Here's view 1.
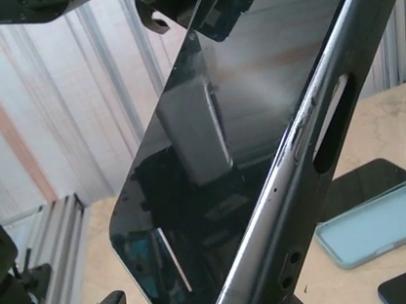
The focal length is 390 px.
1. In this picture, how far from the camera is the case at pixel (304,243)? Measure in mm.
around 71 mm
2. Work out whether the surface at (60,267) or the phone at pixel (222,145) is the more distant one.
the surface at (60,267)
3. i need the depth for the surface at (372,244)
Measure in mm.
around 433 mm
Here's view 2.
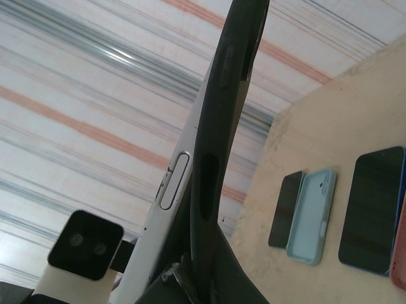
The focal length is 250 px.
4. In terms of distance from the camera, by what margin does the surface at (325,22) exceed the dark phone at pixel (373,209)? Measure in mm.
around 129 mm
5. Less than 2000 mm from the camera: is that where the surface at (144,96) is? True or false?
true
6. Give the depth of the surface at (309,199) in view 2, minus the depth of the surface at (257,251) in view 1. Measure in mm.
352 mm
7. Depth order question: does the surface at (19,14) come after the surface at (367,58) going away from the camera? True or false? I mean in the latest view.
true
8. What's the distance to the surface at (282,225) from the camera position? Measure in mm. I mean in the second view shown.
around 460 mm
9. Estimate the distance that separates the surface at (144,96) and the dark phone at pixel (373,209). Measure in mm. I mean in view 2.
around 661 mm
